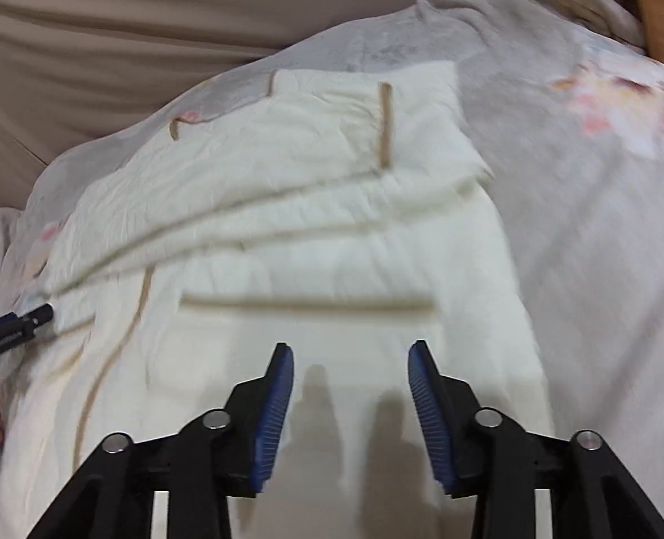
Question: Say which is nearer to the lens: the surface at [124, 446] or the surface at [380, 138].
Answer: surface at [124, 446]

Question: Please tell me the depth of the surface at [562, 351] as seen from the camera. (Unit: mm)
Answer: 134

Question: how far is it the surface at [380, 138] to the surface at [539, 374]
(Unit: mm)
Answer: 186

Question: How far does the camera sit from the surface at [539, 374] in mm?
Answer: 116

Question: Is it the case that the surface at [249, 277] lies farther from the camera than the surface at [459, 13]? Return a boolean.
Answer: false

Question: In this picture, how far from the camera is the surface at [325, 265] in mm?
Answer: 195

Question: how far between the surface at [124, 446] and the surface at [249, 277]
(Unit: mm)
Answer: 148

